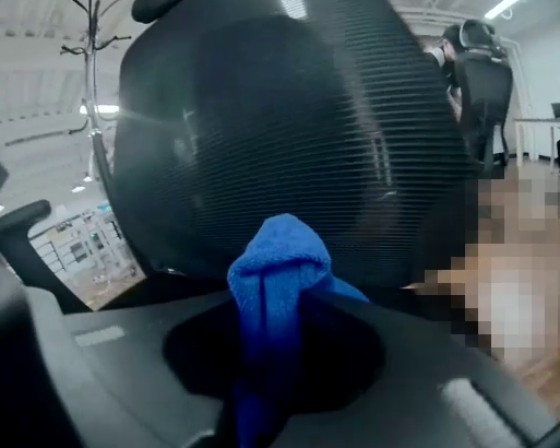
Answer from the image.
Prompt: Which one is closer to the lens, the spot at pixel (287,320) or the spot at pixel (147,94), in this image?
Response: spot at pixel (287,320)

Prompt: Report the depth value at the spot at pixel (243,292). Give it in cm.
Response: 8.1

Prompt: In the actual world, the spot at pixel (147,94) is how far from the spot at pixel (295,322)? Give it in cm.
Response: 29.9

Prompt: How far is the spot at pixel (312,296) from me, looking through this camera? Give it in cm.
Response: 8.2

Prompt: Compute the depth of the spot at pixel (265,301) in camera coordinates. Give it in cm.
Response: 8.3

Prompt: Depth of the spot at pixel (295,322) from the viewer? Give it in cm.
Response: 8.7

